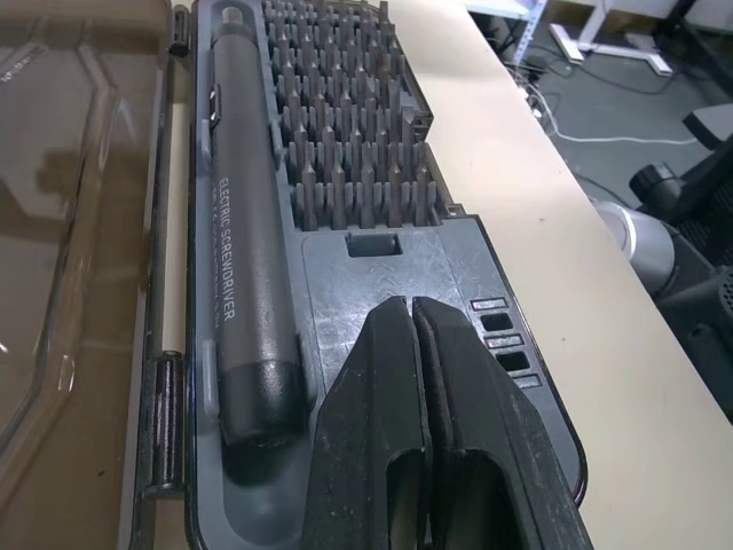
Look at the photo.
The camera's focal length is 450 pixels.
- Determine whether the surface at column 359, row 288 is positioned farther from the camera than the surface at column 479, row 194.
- no
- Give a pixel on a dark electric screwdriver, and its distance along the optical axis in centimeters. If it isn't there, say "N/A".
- column 247, row 288, 10.1cm
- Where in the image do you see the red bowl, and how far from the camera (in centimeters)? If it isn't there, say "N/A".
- N/A
